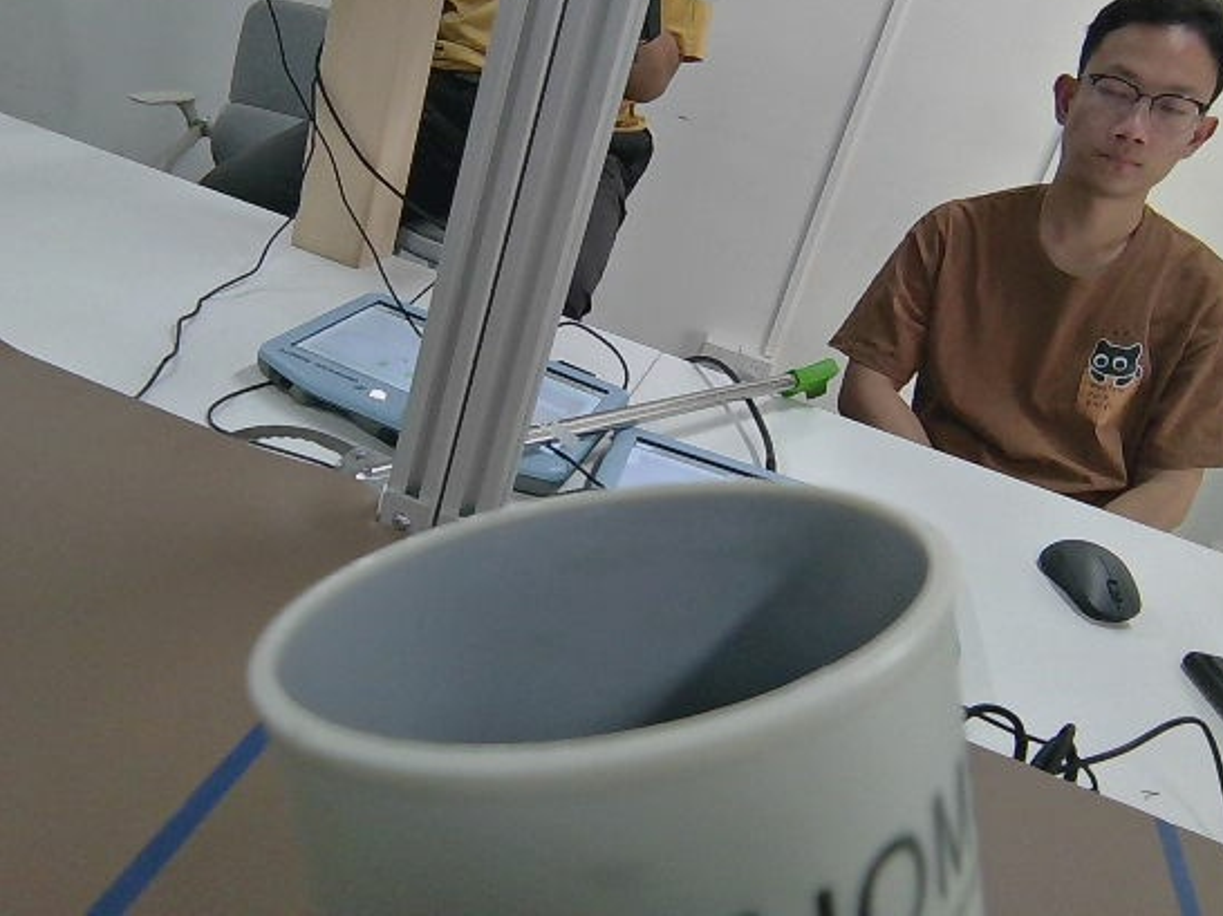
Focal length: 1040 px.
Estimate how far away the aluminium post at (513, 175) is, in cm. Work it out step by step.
Real span: about 6.4 cm
Opposite edges: (462, 163), (593, 196)
Apparent span = sqrt((593 - 462)^2 + (196 - 163)^2) = 135 px
Distance = focal length * real span / apparent span = 1040 * 6.4 / 135 = 49.3 cm
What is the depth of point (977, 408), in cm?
145.9
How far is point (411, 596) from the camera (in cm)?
15.0
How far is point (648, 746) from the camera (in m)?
0.092
